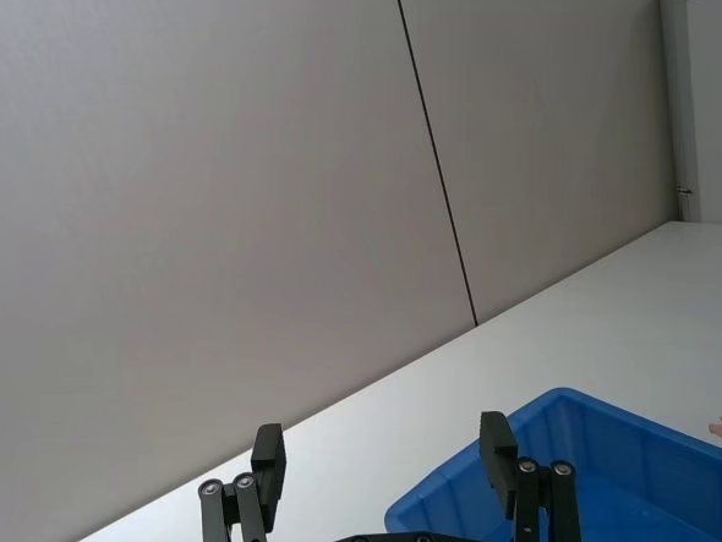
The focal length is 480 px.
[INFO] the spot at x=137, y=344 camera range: 46 centimeters
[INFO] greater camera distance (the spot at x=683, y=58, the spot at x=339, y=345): the spot at x=683, y=58
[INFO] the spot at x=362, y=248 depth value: 56 centimeters
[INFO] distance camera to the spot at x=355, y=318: 57 centimeters
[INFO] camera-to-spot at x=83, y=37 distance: 41 centimeters
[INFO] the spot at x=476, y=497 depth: 33 centimeters
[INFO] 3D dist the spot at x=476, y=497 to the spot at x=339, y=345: 27 centimeters
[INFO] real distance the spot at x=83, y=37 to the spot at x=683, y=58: 76 centimeters
